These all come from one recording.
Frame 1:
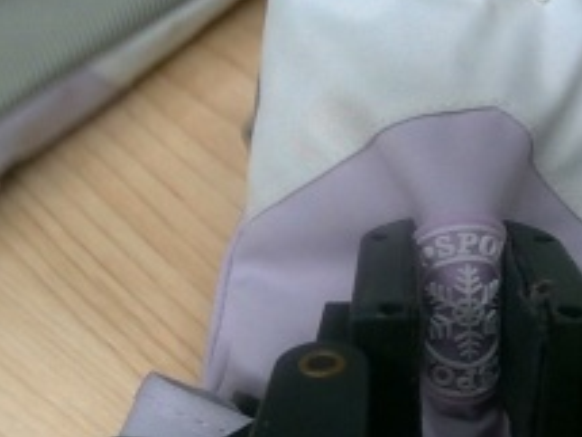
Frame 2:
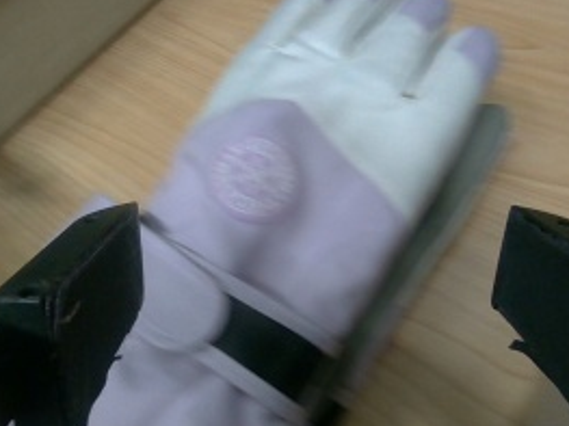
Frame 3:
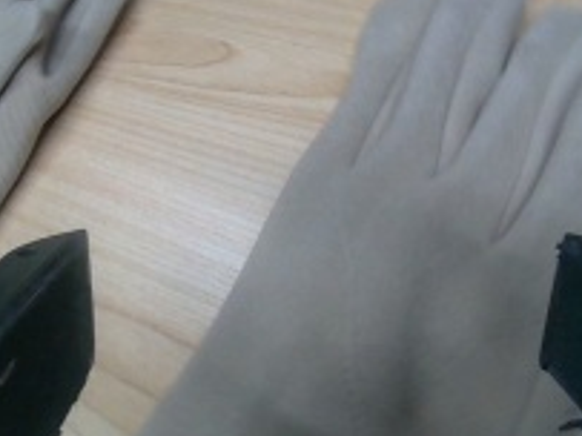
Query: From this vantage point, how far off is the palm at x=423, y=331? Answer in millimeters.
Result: 145mm
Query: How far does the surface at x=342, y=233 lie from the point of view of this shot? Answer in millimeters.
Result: 160mm
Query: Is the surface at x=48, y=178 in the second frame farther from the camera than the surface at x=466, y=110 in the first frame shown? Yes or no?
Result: Yes
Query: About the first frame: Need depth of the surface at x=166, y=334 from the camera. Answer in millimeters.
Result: 153mm
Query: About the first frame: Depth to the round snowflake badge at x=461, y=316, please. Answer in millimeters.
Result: 89mm
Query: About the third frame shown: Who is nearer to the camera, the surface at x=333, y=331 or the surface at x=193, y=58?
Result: The surface at x=333, y=331
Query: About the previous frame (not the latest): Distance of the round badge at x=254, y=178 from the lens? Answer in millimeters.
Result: 161mm
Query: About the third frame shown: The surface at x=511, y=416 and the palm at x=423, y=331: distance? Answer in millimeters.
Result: 26mm
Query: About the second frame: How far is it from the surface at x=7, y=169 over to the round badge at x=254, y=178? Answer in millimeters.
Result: 208mm
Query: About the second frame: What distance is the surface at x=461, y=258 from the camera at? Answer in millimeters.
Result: 199mm
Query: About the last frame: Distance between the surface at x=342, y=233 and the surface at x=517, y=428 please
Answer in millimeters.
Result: 60mm
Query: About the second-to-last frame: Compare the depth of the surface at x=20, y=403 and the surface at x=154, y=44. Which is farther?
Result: The surface at x=154, y=44
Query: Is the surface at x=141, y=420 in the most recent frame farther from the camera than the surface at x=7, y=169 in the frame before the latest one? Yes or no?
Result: No
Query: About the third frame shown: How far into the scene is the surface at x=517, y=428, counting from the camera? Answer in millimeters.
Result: 132mm
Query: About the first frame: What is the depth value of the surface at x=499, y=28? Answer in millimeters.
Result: 112mm
